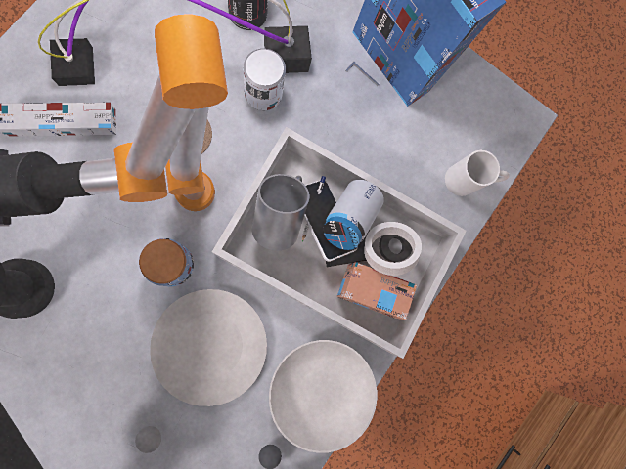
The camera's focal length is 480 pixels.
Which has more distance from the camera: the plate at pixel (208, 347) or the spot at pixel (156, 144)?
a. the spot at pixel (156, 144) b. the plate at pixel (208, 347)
b.

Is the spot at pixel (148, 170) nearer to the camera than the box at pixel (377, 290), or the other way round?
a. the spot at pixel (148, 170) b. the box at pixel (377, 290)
a.

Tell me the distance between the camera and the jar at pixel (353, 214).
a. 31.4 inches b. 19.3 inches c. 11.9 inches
a.

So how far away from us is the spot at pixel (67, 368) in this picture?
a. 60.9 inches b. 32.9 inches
b.

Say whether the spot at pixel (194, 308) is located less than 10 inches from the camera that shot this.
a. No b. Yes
a.

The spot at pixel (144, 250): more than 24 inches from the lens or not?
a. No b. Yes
b.

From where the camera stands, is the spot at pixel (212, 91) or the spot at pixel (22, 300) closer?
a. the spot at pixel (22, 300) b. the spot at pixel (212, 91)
b.

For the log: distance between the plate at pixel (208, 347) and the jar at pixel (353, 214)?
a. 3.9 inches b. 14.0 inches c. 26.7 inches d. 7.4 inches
b.

